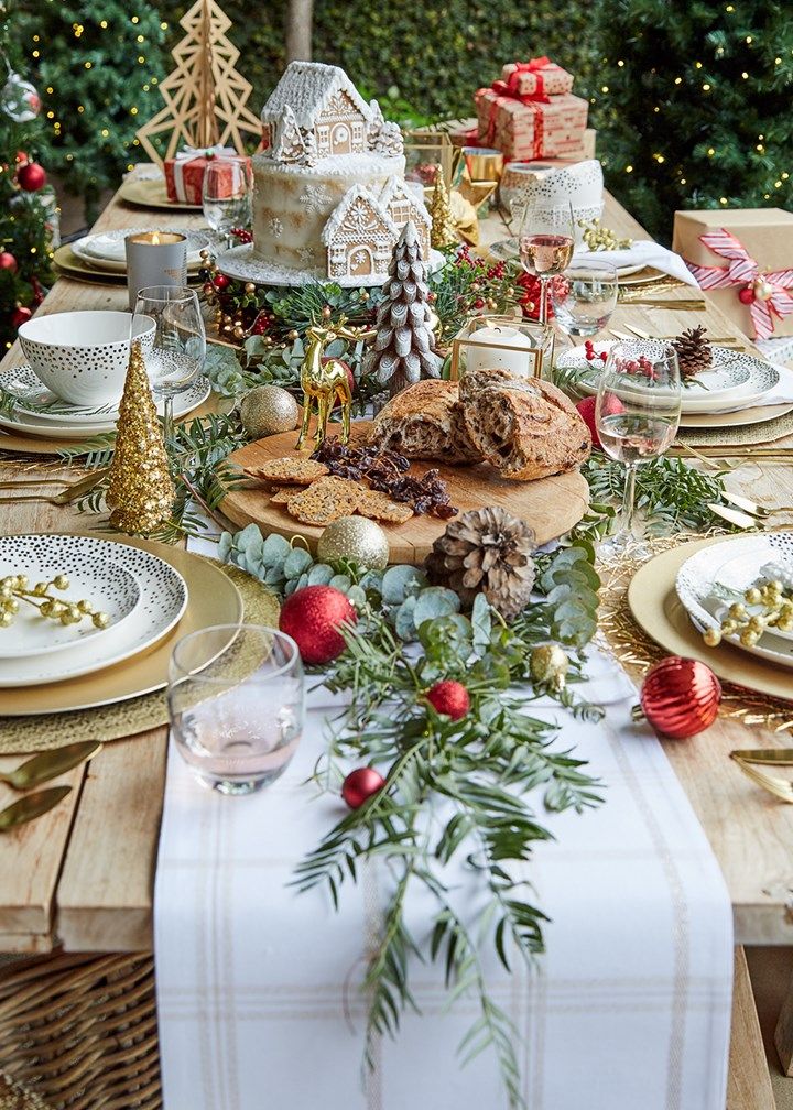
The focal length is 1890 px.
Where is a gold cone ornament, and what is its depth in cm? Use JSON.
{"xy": [138, 458], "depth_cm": 196.5}
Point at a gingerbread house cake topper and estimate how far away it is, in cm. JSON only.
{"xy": [323, 117], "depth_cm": 248.5}
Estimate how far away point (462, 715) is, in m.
1.642
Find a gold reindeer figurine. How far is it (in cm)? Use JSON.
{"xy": [325, 379], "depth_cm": 209.1}
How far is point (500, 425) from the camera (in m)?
2.016
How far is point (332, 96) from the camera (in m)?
2.491
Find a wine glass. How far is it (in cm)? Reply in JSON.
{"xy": [636, 416], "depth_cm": 192.1}
